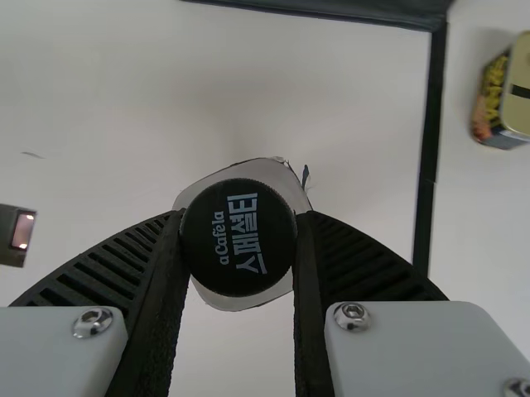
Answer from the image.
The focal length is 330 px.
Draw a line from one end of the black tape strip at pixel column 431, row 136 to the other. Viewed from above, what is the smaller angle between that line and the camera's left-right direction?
81 degrees
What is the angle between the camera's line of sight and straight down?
7 degrees
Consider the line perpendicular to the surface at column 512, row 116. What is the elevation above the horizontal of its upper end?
88 degrees
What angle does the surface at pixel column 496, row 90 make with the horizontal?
88 degrees
